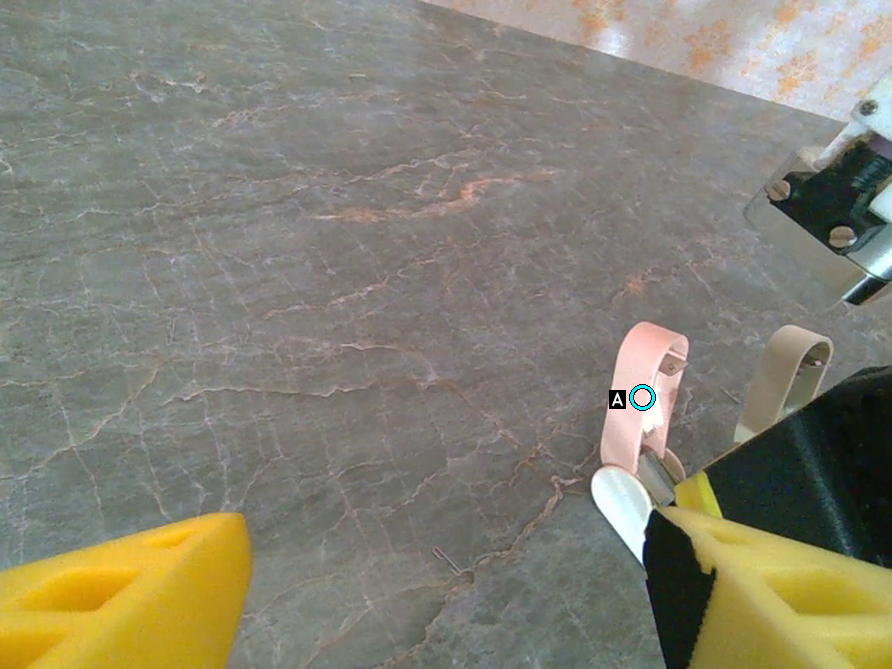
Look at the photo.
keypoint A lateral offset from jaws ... Right by 69 millimeters
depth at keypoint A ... 192 millimeters
